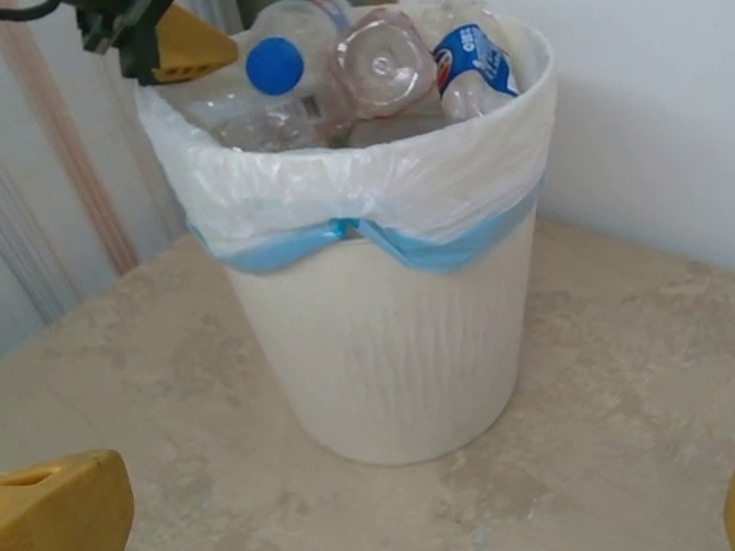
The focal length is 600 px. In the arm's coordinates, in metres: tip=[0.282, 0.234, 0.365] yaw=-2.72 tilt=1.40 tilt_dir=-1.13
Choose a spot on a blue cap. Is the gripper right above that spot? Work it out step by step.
Blue cap: pixel (272, 67)
Going straight down, the gripper lands: below the image
Error right in the image ~ -0.093 m
Error up in the image ~ 0.285 m
Image right, in the arm's axes = (cos(yaw), sin(yaw)) = (cos(-2.72), sin(-2.72)) = (-0.912, -0.409)
Image up, in the arm's axes = (-sin(yaw), cos(yaw)) = (0.409, -0.912)
Move = error right * image right + error up * image up = -0.093 * (-0.912, -0.409) + 0.285 * (0.409, -0.912) = (0.201, -0.222) m
New position = tip + move = (0.282, 0.234) + (0.201, -0.222) = (0.483, 0.012) m
Length of the move = sqrt(0.201**2 + (-0.222)**2) = 0.299 m
Lined up (within 0.02 m)? 0.299 >= 0.02, so no
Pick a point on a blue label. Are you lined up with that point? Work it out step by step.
Blue label: pixel (465, 49)
Going straight down, the gripper lands: below the image
Error right in the image ~ 0.019 m
Error up in the image ~ 0.349 m
Image right, in the arm's axes = (cos(yaw), sin(yaw)) = (cos(-2.72), sin(-2.72)) = (-0.912, -0.409)
Image up, in the arm's axes = (-sin(yaw), cos(yaw)) = (0.409, -0.912)
Move = error right * image right + error up * image up = 0.019 * (-0.912, -0.409) + 0.349 * (0.409, -0.912) = (0.125, -0.326) m
New position = tip + move = (0.282, 0.234) + (0.125, -0.326) = (0.407, -0.092) m
Length of the move = sqrt(0.125**2 + (-0.326)**2) = 0.349 m
Lined up (within 0.02 m)? 0.349 >= 0.02, so no
